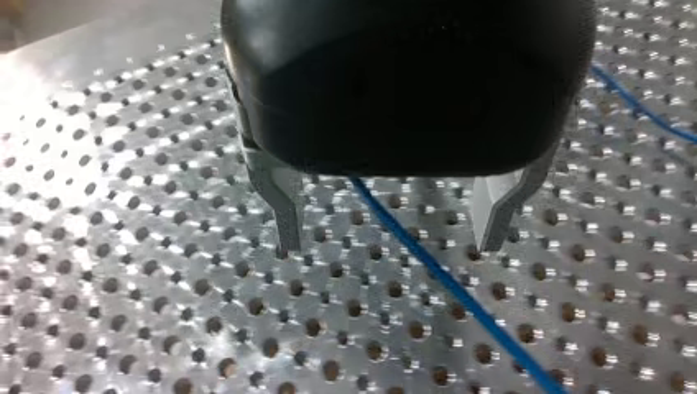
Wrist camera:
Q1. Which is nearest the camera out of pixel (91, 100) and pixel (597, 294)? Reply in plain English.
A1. Pixel (597, 294) is the nearer one.

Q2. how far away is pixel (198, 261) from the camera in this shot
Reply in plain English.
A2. I'd estimate 23.9 cm.

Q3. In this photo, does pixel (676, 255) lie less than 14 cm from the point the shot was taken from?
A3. No.

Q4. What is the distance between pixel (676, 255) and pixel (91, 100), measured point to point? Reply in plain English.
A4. Roughly 31.6 cm in a straight line.

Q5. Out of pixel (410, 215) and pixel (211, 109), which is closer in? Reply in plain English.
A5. Pixel (410, 215) is in front.

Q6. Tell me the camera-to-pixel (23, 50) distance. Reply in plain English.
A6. 32.4 cm or so.

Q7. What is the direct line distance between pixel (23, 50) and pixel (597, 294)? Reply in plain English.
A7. Straight line: 36.5 cm.

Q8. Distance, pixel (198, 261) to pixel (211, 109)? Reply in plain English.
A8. 9.4 cm

